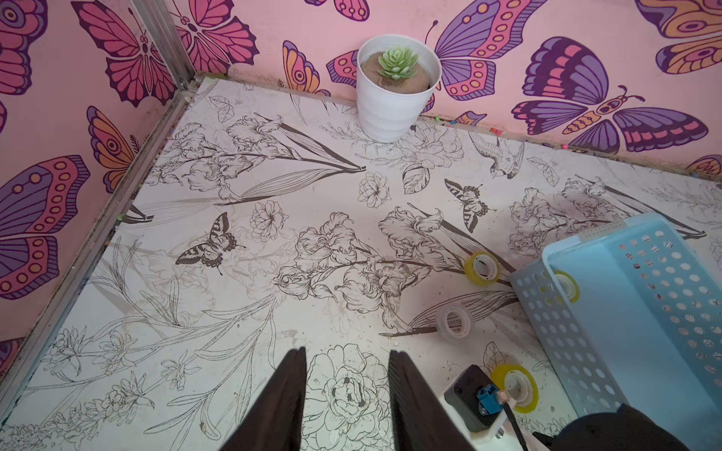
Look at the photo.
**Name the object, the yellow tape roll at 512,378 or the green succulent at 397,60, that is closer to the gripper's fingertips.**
The yellow tape roll

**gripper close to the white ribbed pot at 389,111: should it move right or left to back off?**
Left

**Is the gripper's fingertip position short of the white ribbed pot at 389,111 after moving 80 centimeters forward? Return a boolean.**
False

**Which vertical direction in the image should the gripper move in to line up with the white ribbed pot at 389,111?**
Up

